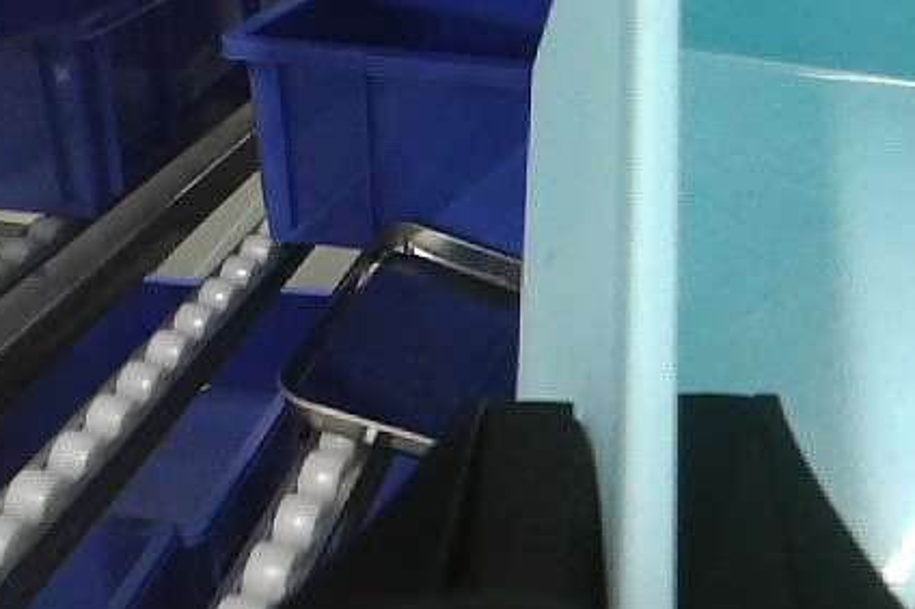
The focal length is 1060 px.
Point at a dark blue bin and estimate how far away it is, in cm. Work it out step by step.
Pixel: (57, 119)
Endpoints: (65, 27), (122, 190)
Size in pixels = √((122 − 65)² + (190 − 27)²) = 173 px
True size ≈ 13.1 cm
Distance = focal length × true size ÷ size in pixels = 1060 × 13.1 ÷ 173 = 80.3 cm
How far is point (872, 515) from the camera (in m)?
0.203
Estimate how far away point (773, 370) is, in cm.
21.1
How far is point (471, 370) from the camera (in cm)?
67.3
